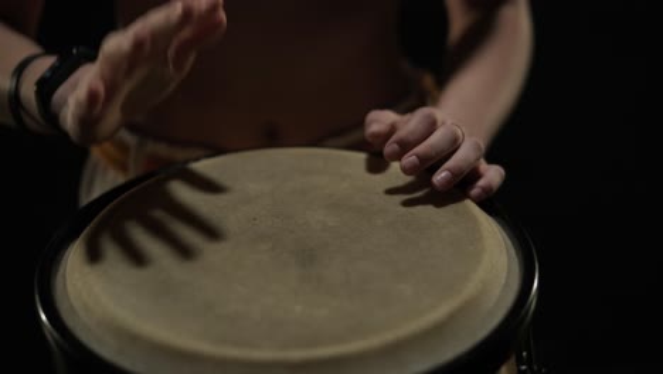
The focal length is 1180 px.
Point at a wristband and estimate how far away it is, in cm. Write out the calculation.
Position in the image: (17, 91)
Opposite edges: (14, 125), (24, 57)
Size in pixels = sqrt((24 - 14)^2 + (125 - 57)^2) = 69 px
Real size: about 6.0 cm
Depth = focal length * real size / size in pixels = 1180 * 6.0 / 69 = 102.6 cm
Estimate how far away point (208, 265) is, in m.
0.831
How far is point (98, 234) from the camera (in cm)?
87.1
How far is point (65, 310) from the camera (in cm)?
81.0
